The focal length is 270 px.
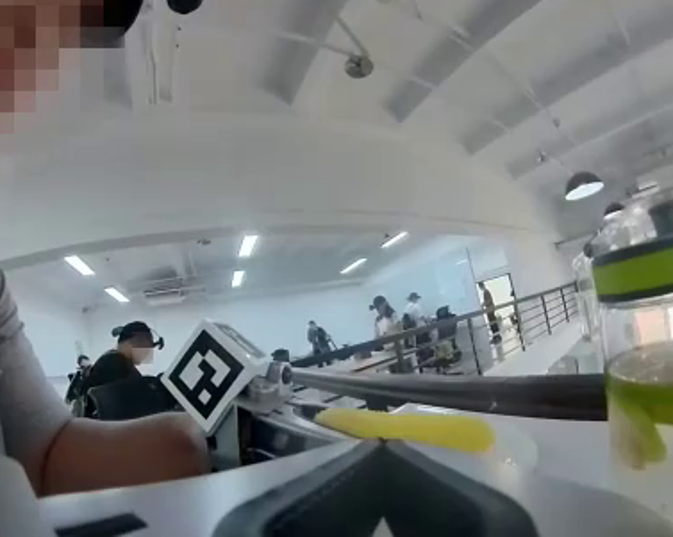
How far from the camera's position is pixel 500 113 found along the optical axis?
326.6cm

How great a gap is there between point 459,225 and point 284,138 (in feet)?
8.09

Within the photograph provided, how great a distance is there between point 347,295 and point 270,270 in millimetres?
1912

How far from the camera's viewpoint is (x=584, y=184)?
7.541 feet

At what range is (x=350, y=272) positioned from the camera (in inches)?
246.92

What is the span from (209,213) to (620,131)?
597.8cm

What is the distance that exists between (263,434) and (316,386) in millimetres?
961

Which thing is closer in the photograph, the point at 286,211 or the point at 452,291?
the point at 286,211

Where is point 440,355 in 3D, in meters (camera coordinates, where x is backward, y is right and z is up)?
(-3.226, 1.338, -1.143)

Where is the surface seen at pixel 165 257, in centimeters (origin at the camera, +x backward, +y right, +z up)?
(-545.7, -361.4, 28.8)

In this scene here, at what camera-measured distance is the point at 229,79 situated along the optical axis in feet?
7.52

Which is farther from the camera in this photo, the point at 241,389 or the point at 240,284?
the point at 240,284

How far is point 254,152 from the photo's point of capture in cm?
248.0

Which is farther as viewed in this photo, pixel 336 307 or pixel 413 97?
pixel 336 307

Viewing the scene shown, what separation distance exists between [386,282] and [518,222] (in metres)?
3.29

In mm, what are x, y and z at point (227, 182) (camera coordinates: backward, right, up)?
(-2306, -944, 740)

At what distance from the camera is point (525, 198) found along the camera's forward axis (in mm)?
4627

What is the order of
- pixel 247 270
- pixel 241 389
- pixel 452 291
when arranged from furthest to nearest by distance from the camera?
1. pixel 247 270
2. pixel 452 291
3. pixel 241 389

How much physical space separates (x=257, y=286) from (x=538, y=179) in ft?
21.75

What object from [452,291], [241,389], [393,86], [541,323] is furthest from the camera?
[452,291]

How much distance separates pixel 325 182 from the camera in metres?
2.71

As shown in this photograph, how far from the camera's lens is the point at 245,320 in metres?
6.19

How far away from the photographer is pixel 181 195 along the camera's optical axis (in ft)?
6.93
